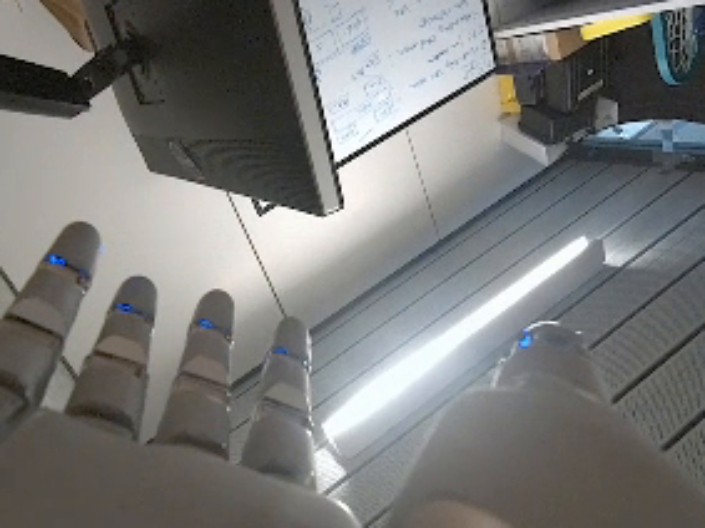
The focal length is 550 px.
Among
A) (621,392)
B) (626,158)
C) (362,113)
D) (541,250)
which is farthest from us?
(626,158)

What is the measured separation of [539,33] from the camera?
2.307 m

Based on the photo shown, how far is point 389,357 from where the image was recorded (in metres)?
2.204

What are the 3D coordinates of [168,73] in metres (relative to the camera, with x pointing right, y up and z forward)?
(-0.226, 0.211, 0.668)

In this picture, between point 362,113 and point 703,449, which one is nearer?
point 703,449

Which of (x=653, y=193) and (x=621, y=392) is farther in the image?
(x=653, y=193)

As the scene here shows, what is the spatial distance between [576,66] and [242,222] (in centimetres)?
145.7

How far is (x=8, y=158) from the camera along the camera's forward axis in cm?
182.2

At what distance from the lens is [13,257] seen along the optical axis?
1879 mm

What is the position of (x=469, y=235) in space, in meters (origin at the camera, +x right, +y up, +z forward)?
(0.547, 0.117, 2.738)

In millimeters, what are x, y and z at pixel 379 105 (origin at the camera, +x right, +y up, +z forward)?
(91, 552, 2189)

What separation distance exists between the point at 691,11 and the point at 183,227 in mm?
1871

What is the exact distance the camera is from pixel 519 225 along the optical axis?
8.684ft

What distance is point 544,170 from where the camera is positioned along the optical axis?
2976 millimetres

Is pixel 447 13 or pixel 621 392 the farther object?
pixel 447 13

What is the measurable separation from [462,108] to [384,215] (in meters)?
0.581

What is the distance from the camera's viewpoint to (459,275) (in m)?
2.487

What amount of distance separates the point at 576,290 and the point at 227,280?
4.485 ft

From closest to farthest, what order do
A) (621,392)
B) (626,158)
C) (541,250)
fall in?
(621,392) < (541,250) < (626,158)

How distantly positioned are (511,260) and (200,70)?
2.026 metres

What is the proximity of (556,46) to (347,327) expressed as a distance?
1321 mm

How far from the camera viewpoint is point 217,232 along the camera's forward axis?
2.238 m

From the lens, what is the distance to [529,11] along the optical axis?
7.872 feet
